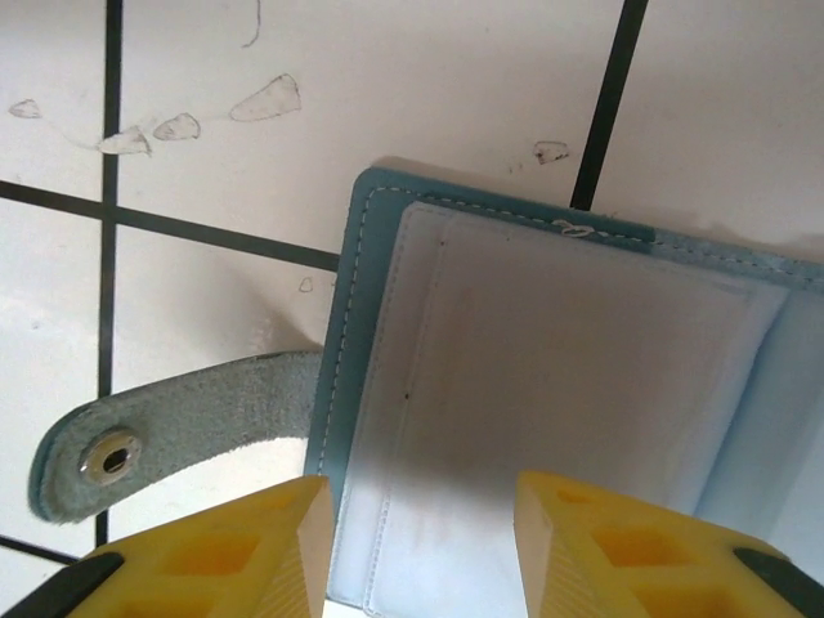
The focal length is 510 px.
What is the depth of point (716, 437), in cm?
9.6
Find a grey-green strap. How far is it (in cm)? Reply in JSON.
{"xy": [124, 440], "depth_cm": 8.3}
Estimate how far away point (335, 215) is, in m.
0.11
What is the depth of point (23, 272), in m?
0.12
